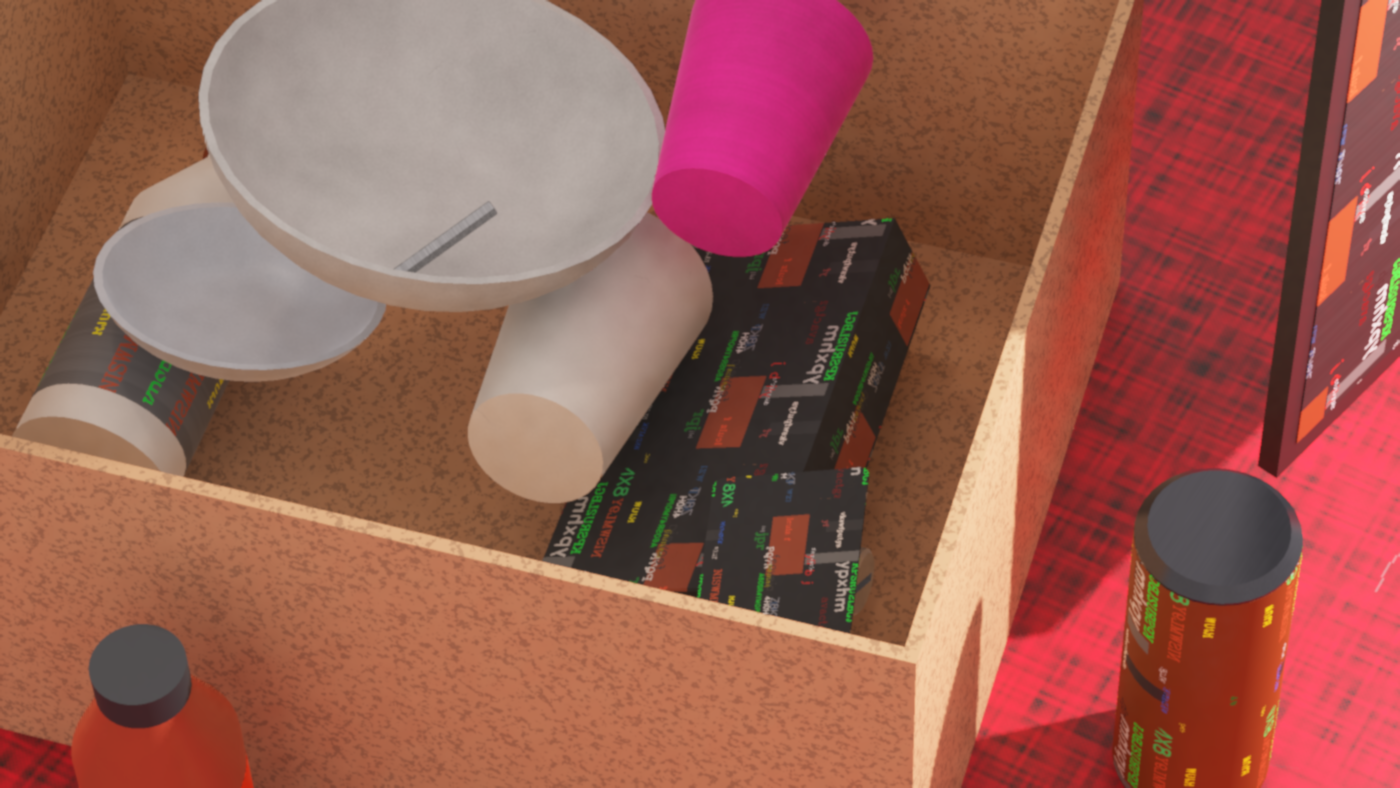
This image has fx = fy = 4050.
Operator: The cup at (754, 117) — depth? Tell me briefly.
Robot: Around 1.34 meters.
Operator: distance between the spot at (507, 609) and the can at (1205, 632)? Tell me briefly.
Robot: About 0.22 meters, straight-line.
Operator: From the camera's viewpoint, is the spot at (51, 234) closer in than the can at (1205, 632)?
Robot: no
